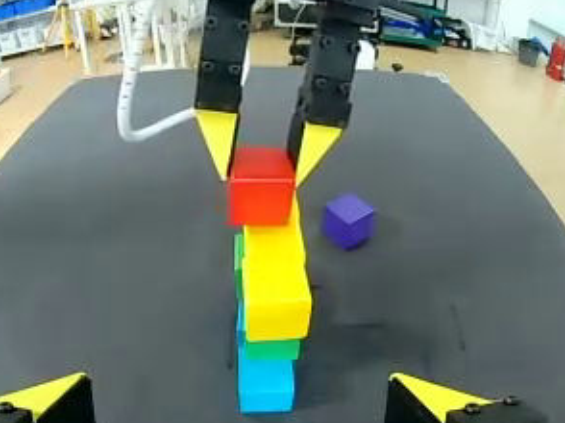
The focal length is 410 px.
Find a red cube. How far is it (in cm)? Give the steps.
Pixel: (262, 174)
Edges: (262, 149), (262, 225)
Apparent size = 225 - 149 = 76 px
True size ~ 4.0 cm
Depth = focal length * true size / apparent size = 410 * 4.0 / 76 = 21.6 cm
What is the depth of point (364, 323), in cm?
27.4
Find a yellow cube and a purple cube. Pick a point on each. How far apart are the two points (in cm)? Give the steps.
Yellow cube: at (273, 285), depth ~ 18.6 cm
Purple cube: at (346, 214), depth ~ 32.1 cm
Difference across the image ~ 7.7 cm
Depth difference = 32.1 - 18.6 = 13.5 cm
Straight-line distance = sqrt(difference across the image**2 + depth difference**2) = sqrt(7.7**2 + 13.5**2) = 15.5 cm
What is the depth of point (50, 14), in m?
3.501
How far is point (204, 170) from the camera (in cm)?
42.2
